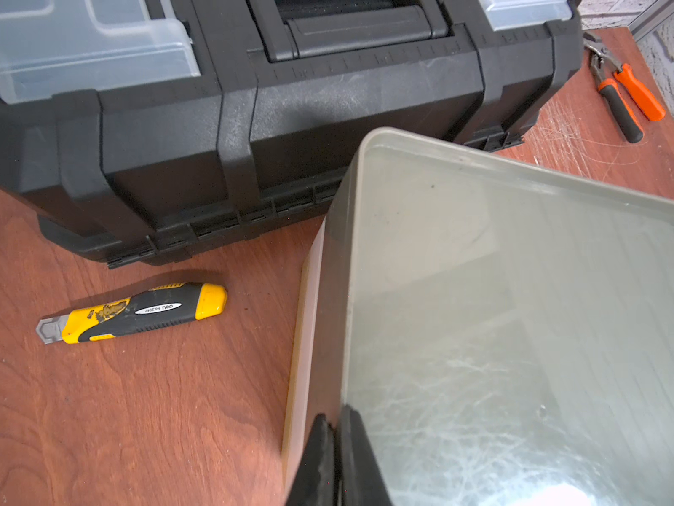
1. What's the 3D distance the point at (228, 155) to the utility knife seen at (133, 313), in inches? Number only.
7.5
2. What's the 3D distance the point at (232, 145) to the point at (107, 344), in inches? Number only.
9.2
3. What's the 3D distance the point at (658, 208) to the point at (635, 351), in inches? Number only.
3.5
